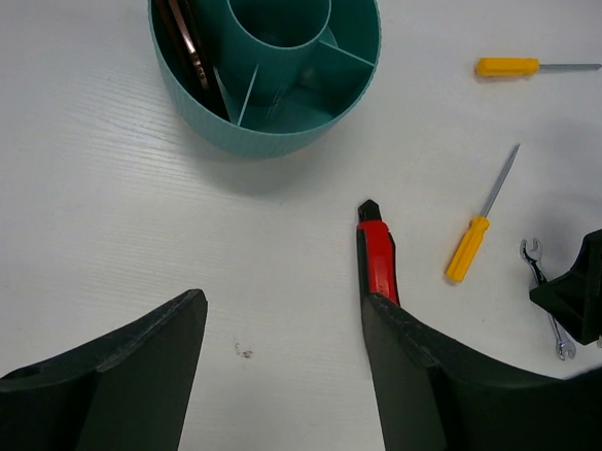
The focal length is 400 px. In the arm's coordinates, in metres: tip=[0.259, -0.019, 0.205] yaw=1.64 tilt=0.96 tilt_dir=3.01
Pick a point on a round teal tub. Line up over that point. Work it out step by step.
Round teal tub: at (177, 85)
Going straight down, the gripper lands at: (232, 284)
Gap right in the image ≈ -0.044 m
Gap up in the image ≈ 0.120 m
Image right, in the arm's axes = (cos(yaw), sin(yaw)) = (cos(1.64), sin(1.64)) = (-0.069, 0.998)
Image up, in the arm's axes = (-sin(yaw), cos(yaw)) = (-0.998, -0.069)
Move = gap right × image right + gap up × image up = -0.044 × (-0.069, 0.998) + 0.120 × (-0.998, -0.069) = (-0.117, -0.052) m
New position = tip + move = (0.259, -0.019) + (-0.117, -0.052) = (0.142, -0.071) m
Distance to move = √((-0.117)² + (-0.052)²) = 0.128 m
Already lined up (within 0.02 m)? 0.128 ≥ 0.02, so no
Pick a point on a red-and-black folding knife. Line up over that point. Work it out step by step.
Red-and-black folding knife: at (378, 252)
Going straight down, the gripper lands at: (232, 284)
Gap right in the image ≈ 0.122 m
Gap up in the image ≈ 0.027 m
Image right, in the arm's axes = (cos(yaw), sin(yaw)) = (cos(1.64), sin(1.64)) = (-0.069, 0.998)
Image up, in the arm's axes = (-sin(yaw), cos(yaw)) = (-0.998, -0.069)
Move = gap right × image right + gap up × image up = 0.122 × (-0.069, 0.998) + 0.027 × (-0.998, -0.069) = (-0.035, 0.120) m
New position = tip + move = (0.259, -0.019) + (-0.035, 0.120) = (0.224, 0.101) m
Distance to move = √((-0.035)² + 0.120²) = 0.125 m
Already lined up (within 0.02 m)? 0.125 ≥ 0.02, so no
